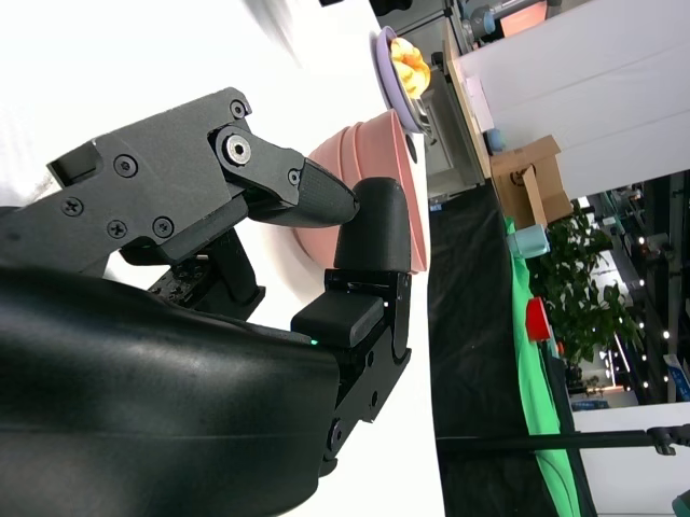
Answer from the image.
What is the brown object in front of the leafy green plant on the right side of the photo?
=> An open cardboard box
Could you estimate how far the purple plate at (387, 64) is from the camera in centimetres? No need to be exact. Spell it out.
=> sixty-five centimetres
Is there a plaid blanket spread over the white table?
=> No, there is not.
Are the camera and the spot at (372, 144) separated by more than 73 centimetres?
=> no
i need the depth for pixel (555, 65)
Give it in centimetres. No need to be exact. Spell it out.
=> one hundred eighty-six centimetres
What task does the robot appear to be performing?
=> The robot appears to be grasping or handling a pink bowl on a white table.
